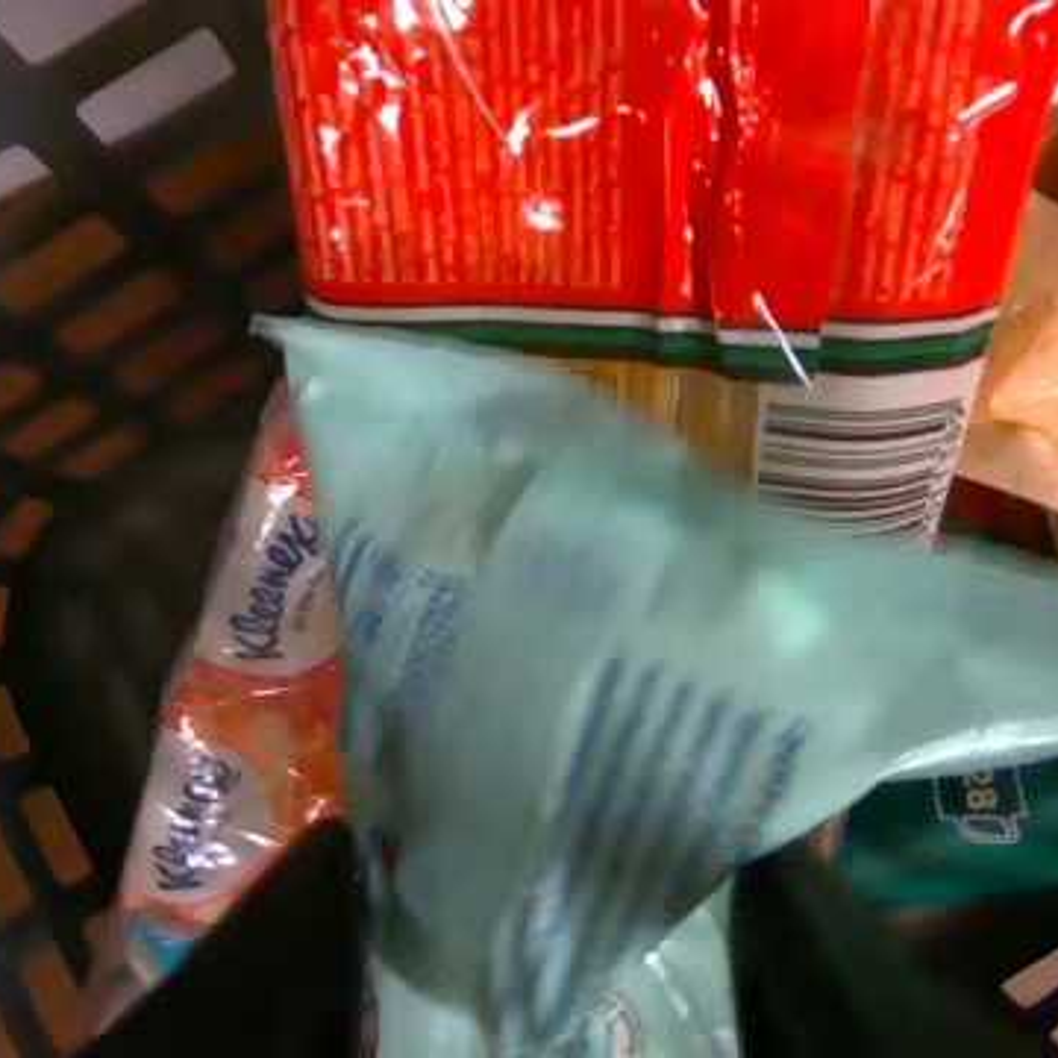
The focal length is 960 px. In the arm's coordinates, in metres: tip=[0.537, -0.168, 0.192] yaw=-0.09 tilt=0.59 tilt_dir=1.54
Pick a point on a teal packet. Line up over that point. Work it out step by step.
Teal packet: at (565, 753)
Going straight down, the gripper lands at: (561, 869)
Offset right in the image ≈ 0.001 m
Offset up in the image ≈ 0.013 m
Image right, in the arm's axes = (cos(yaw), sin(yaw)) = (cos(-0.09), sin(-0.09)) = (0.996, -0.090)
Image up, in the arm's axes = (-sin(yaw), cos(yaw)) = (0.090, 0.996)
Move = offset right · image right + offset up · image up = 0.001 · (0.996, -0.090) + 0.013 · (0.090, 0.996) = (0.002, 0.013) m
New position = tip + move = (0.537, -0.168) + (0.002, 0.013) = (0.539, -0.155) m
Distance to move = √(0.002² + 0.013²) = 0.013 m
Lined up before the move (within 0.02 m)? 0.013 < 0.02, so yes
